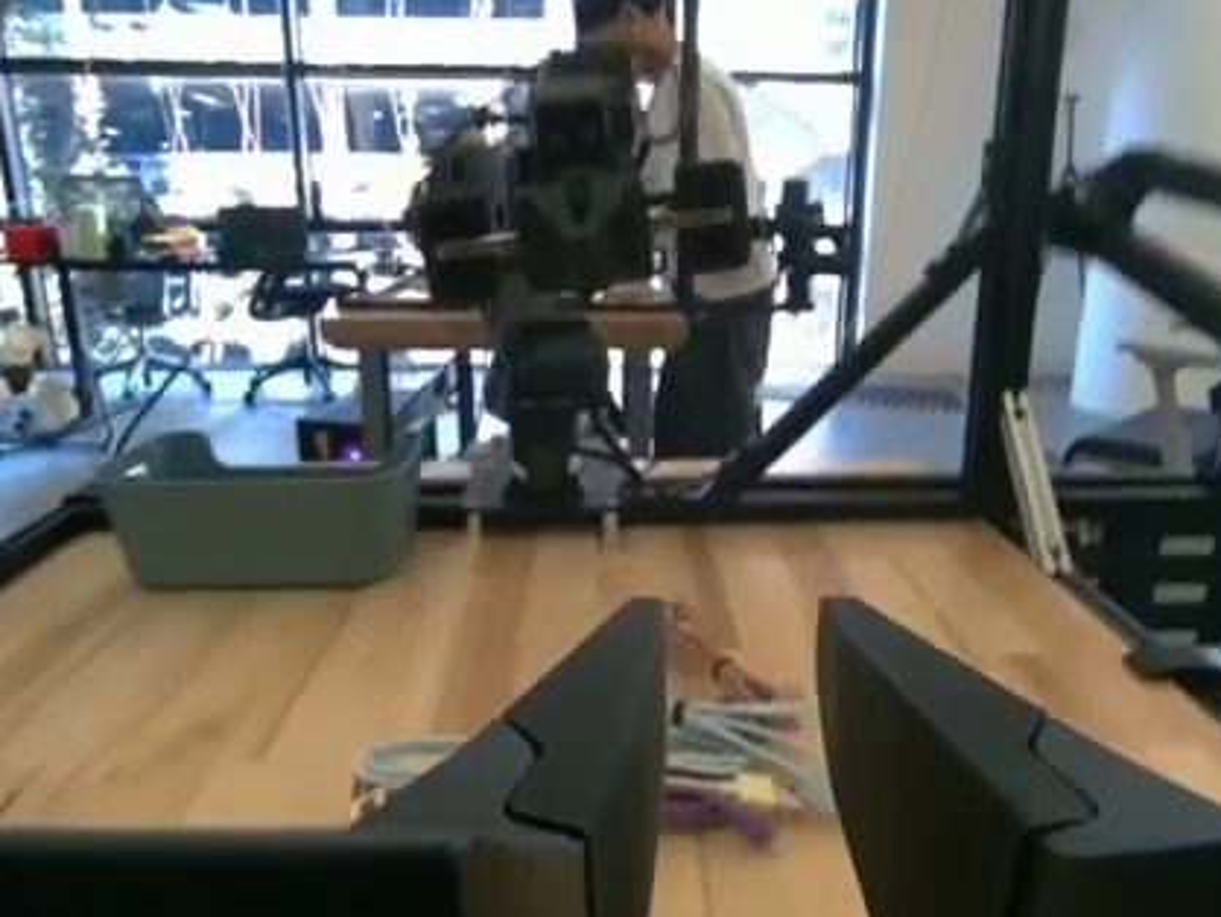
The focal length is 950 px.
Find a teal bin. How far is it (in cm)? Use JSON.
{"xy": [223, 527], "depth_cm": 63.4}
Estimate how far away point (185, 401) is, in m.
4.391
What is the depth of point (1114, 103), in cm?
390.1
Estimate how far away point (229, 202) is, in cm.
411.7
